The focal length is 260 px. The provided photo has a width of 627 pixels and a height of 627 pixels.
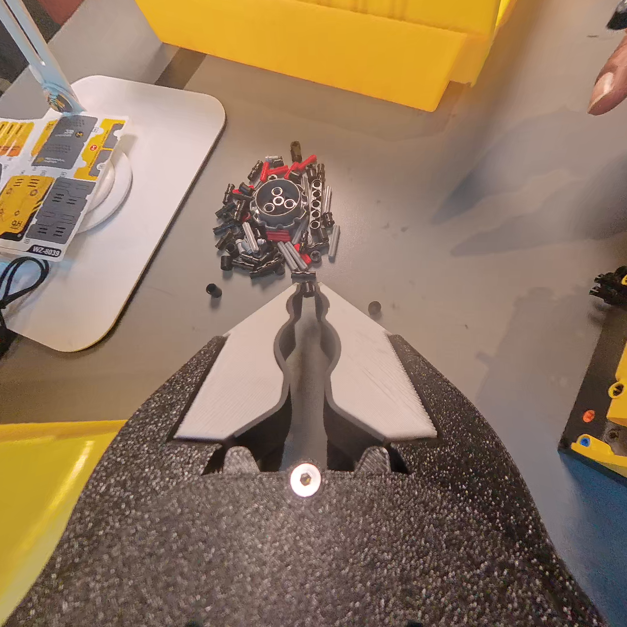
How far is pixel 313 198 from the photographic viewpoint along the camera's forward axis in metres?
0.180

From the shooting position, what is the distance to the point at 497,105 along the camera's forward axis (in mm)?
194

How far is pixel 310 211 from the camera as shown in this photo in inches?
7.16

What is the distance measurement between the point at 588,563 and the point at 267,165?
0.287 meters

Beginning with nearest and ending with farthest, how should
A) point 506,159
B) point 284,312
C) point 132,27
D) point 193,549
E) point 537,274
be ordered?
point 193,549, point 284,312, point 537,274, point 506,159, point 132,27

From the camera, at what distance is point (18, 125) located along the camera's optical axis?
0.238 meters

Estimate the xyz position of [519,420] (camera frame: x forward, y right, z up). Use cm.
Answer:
(14.0, 10.9, -5.7)

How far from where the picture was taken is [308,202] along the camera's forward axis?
0.587 feet

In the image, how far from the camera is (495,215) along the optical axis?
172 mm

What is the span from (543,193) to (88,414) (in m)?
0.323

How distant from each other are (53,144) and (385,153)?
0.262 meters

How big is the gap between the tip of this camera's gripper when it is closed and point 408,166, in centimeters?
11.9

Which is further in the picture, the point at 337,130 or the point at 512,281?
the point at 337,130

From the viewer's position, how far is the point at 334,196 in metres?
0.188

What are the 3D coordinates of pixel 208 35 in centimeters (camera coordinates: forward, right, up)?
(22.0, -8.8, 23.2)

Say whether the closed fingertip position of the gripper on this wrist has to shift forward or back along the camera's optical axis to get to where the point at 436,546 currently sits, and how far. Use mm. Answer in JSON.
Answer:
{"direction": "back", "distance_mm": 109}

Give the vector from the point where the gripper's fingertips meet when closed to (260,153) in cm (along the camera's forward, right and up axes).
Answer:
(5.2, -4.1, 11.0)

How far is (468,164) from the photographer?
0.184 metres

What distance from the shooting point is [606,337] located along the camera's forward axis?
0.142 m

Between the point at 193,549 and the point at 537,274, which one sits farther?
the point at 537,274

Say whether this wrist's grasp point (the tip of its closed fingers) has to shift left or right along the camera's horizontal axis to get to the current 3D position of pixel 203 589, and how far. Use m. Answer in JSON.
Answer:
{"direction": "left", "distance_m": 0.016}

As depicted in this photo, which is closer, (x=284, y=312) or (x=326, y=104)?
(x=284, y=312)

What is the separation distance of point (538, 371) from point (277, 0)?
28.1 centimetres

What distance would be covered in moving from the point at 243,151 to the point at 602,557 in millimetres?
317

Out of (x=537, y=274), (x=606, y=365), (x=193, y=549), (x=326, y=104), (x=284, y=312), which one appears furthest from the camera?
(x=326, y=104)

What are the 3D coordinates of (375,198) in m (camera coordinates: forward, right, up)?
(0.184, 0.043, 0.081)
